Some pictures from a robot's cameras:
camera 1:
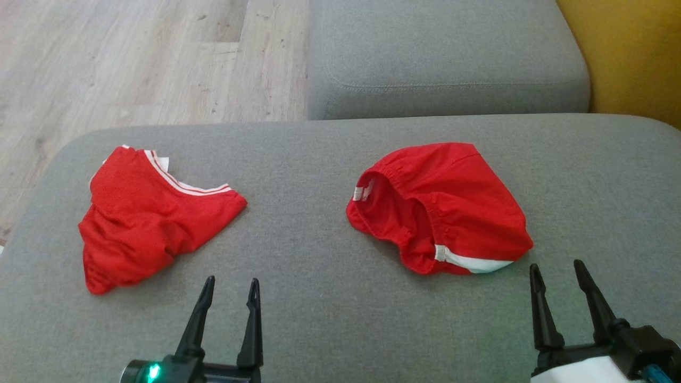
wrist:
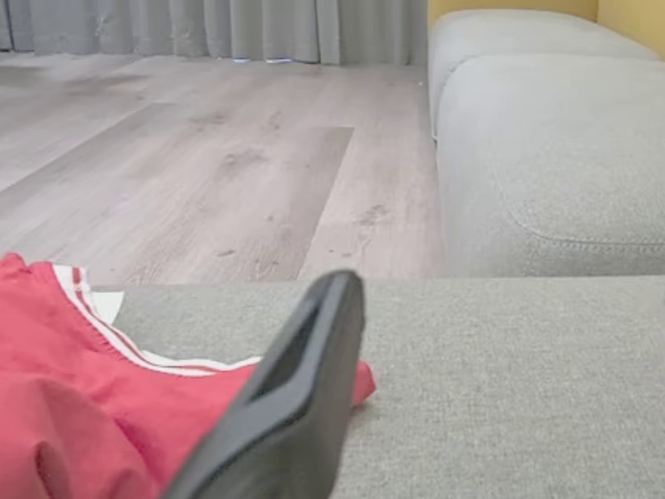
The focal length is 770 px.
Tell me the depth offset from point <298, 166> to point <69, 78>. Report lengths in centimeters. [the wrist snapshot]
113 centimeters.
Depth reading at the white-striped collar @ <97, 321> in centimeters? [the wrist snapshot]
40 centimeters.
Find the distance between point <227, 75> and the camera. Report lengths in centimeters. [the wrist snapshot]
334 centimeters.
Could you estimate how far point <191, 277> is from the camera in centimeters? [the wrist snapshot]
146 centimeters.
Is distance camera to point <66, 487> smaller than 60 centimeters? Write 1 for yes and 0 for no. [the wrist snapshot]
1
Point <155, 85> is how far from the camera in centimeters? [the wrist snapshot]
312 centimeters.
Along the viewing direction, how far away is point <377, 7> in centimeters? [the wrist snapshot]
365 centimeters.
